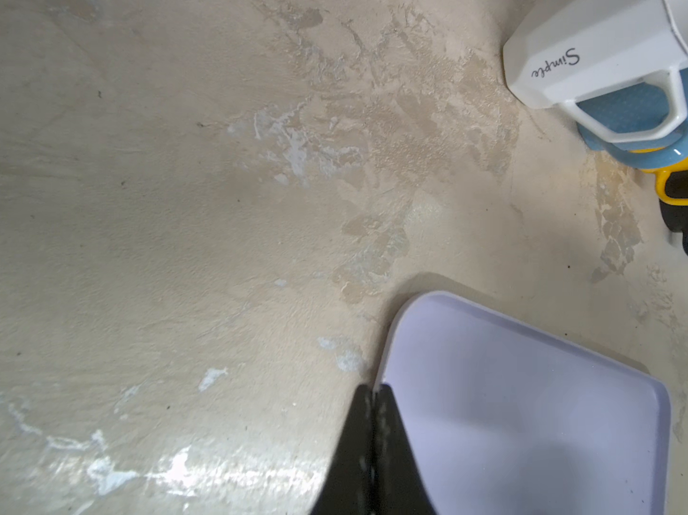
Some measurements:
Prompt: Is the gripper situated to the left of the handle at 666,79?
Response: yes

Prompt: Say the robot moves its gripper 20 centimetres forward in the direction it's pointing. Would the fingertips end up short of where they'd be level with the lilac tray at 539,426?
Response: no

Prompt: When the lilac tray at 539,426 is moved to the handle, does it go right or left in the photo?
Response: right

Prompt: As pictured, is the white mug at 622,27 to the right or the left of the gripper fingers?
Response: right

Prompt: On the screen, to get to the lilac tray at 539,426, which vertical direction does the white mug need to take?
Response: down

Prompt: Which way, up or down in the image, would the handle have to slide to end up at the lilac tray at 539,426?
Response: down

